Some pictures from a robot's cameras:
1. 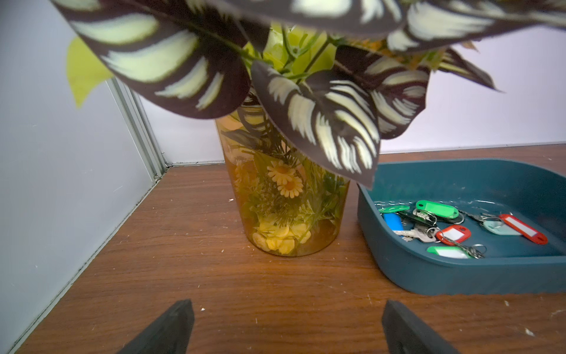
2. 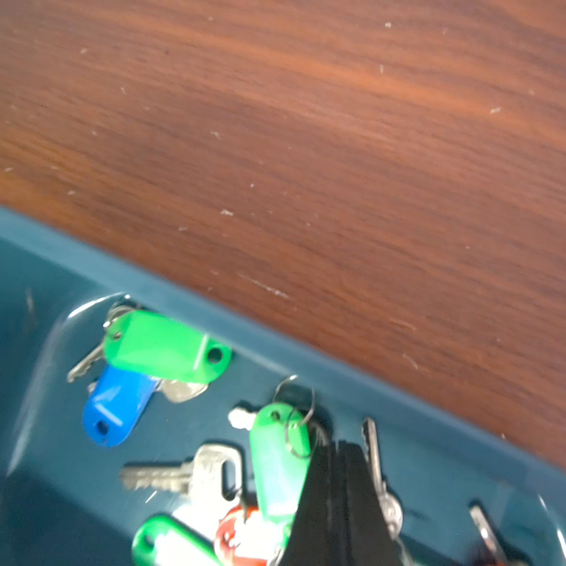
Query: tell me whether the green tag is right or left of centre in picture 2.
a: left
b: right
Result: a: left
